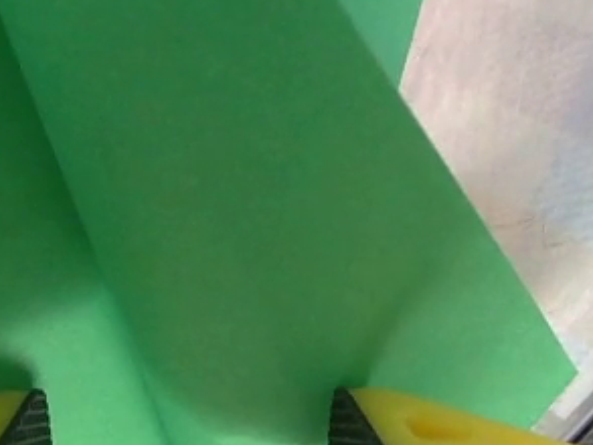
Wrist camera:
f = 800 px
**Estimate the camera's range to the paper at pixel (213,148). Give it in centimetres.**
7.3

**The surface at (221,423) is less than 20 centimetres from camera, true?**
yes

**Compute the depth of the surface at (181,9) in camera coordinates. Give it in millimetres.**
64

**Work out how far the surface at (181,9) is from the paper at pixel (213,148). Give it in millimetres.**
15

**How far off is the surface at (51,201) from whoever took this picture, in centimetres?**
7.9

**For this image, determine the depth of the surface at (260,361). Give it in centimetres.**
9.3

